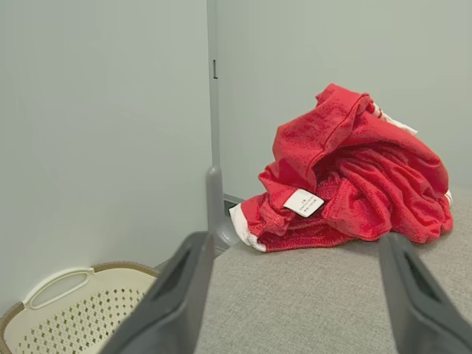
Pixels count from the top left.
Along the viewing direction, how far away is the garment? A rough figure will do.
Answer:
That's 42 cm.
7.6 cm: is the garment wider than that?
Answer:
Yep
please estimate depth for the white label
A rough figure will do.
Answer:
Looks like 40 cm.
